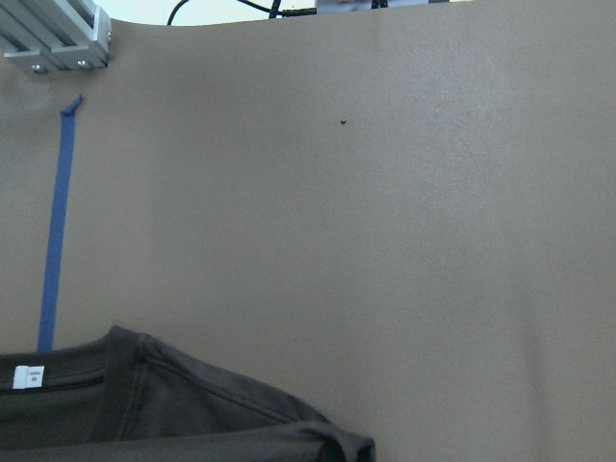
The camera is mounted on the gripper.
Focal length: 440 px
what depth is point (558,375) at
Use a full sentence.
The range from the camera to point (558,375) is 23.7 cm.
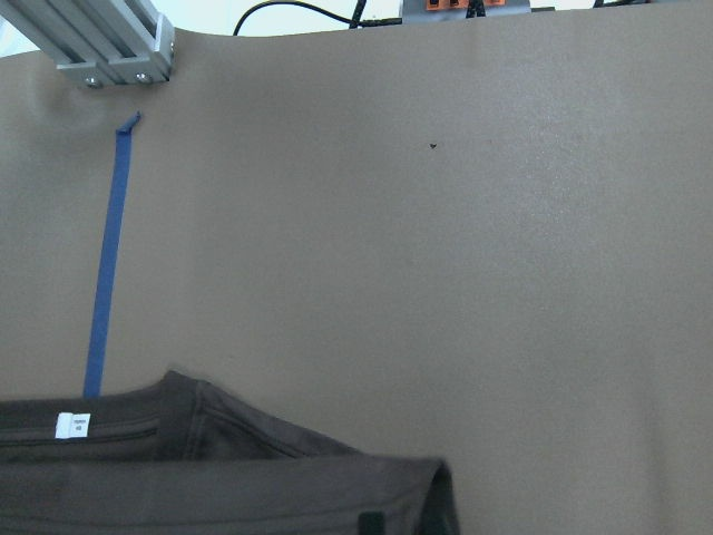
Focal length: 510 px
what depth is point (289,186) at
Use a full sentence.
The range from the camera to point (289,186) is 29.3 cm.
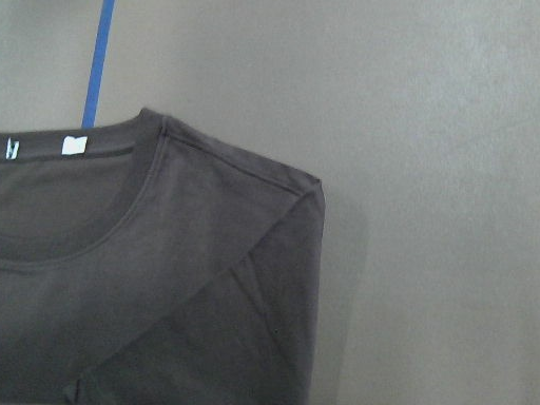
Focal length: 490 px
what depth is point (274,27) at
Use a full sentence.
The range from the camera to point (274,27) is 36.0 cm.
